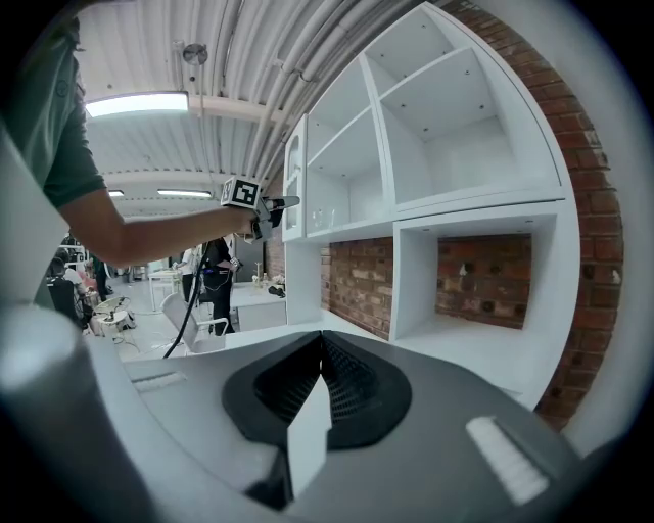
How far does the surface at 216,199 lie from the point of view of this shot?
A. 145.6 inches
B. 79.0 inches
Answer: A.
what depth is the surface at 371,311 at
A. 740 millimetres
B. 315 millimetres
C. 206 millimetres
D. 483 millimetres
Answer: A.
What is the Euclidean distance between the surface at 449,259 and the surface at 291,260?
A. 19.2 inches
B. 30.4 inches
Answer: B.
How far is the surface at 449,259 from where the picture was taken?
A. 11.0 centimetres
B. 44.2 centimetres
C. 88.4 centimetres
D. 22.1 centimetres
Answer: B.
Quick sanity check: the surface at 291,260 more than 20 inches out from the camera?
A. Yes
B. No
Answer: A.
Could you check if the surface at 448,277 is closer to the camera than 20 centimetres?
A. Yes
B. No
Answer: B.
